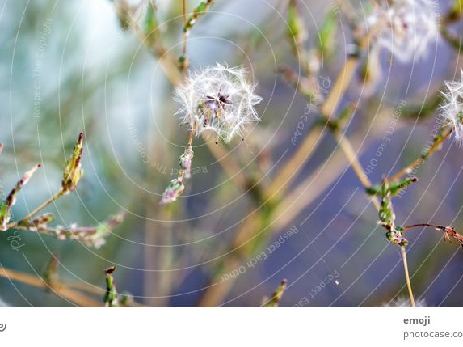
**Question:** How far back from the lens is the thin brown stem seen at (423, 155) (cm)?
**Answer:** 15.8cm

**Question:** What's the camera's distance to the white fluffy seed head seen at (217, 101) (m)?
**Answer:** 0.166m

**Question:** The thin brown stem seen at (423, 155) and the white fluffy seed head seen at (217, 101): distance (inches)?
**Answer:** 1.8in

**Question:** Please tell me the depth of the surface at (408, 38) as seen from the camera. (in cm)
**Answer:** 18.8cm

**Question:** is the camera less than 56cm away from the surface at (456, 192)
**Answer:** Yes

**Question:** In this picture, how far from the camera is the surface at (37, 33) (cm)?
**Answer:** 21.4cm

